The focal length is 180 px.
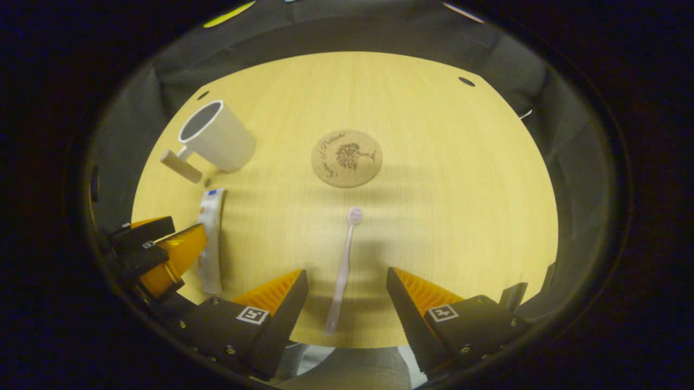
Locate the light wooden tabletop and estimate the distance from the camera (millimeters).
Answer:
(461, 189), 179 millimeters

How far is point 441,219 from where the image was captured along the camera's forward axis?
0.174m

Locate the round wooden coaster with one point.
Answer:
[347,158]

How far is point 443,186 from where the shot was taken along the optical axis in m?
0.183

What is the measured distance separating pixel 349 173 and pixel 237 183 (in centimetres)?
15.6

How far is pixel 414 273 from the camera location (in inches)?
6.50

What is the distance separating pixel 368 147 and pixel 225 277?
0.272m

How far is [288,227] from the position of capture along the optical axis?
0.631 ft

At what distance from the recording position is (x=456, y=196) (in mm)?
178

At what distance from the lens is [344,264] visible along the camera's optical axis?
0.560 ft

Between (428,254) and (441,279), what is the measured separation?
0.038 metres

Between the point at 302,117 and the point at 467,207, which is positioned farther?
the point at 302,117

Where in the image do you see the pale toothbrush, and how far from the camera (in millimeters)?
(342,269), 169 millimeters

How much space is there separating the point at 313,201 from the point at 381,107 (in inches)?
7.77

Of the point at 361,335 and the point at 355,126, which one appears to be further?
the point at 355,126

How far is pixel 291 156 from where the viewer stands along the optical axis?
217 mm

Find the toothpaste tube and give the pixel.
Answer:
(210,238)

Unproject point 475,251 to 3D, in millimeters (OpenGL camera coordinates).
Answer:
(154, -51, -159)

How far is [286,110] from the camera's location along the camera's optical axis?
0.250 m

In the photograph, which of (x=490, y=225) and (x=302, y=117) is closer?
(x=490, y=225)

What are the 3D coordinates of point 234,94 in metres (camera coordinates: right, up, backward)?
(-0.285, 0.354, -0.306)
